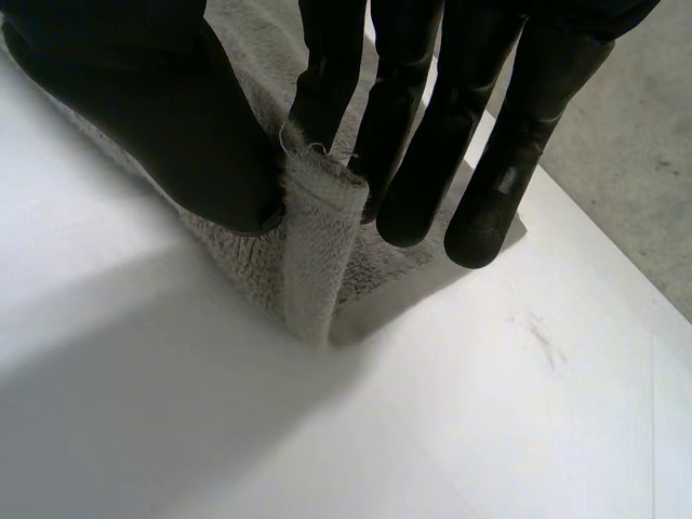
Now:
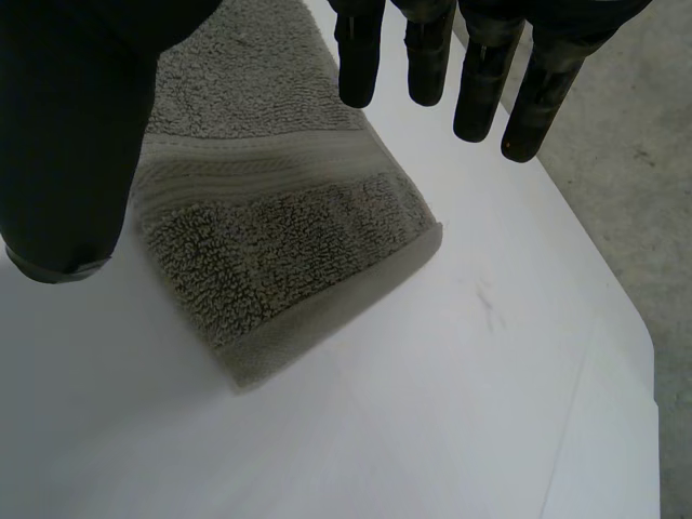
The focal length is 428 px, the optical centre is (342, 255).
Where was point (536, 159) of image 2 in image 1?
[555, 184]
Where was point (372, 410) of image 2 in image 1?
[453, 473]
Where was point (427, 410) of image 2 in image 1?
[508, 465]
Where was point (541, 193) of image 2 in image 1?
[567, 216]
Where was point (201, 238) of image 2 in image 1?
moved
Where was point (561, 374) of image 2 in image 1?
[634, 405]
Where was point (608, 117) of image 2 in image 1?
[621, 133]
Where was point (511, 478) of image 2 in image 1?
out of view
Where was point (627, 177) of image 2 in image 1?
[653, 190]
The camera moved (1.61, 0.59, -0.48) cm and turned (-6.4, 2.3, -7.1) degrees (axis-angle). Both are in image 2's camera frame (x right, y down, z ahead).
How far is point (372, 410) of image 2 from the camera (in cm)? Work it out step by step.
Same point in image 1: (453, 473)
Lens distortion: small
Without the rotation = (453, 473) rotated by (6.4, -2.3, 7.1) degrees = (407, 425)
Parallax in x = 407 - 372 = 35 px
Pixels from centre = 407 - 342 = 65 px
Depth = (focal length * move right - pixels from centre * move ahead) / parallax = (428 * 1.61 - 65 * (-0.48)) / 35 = (689.08 - (-31.2)) / 35 = 720.28 / 35 = 20.6 cm
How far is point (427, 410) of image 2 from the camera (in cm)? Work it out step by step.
Same point in image 1: (508, 465)
Lens distortion: small
Without the rotation = (508, 465) rotated by (6.4, -2.3, 7.1) degrees = (459, 423)
Parallax in x = 459 - 427 = 32 px
Pixels from centre = 459 - 342 = 117 px
Depth = (focal length * move right - pixels from centre * move ahead) / parallax = (428 * 1.61 - 117 * (-0.48)) / 32 = (689.08 - (-56.16)) / 32 = 745.24 / 32 = 23.3 cm
